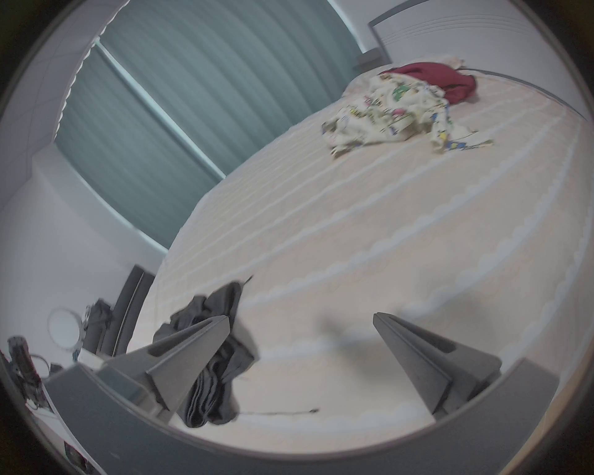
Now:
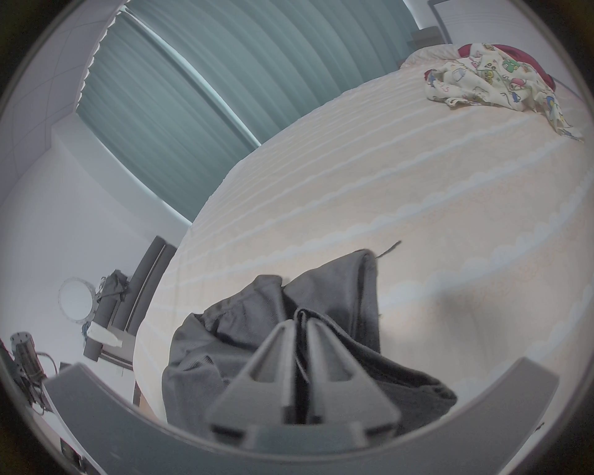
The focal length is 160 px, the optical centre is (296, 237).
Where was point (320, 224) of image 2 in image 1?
[229, 264]
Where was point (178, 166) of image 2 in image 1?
[152, 198]
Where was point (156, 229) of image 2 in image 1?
[134, 259]
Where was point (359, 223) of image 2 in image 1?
[242, 264]
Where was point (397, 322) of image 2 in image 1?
[240, 316]
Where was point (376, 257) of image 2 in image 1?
[242, 284]
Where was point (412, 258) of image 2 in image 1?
[254, 284]
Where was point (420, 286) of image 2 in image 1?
[252, 299]
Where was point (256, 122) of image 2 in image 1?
[220, 157]
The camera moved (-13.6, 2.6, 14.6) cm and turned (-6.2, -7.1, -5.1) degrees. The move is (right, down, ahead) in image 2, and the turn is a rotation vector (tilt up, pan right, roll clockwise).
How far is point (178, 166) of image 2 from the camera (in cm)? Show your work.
In image 1: (152, 198)
Lens distortion: too large to triangulate
Depth ~ 147.5 cm
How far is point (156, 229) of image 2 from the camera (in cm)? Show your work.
In image 1: (134, 259)
Lens distortion: too large to triangulate
Depth ~ 163.4 cm
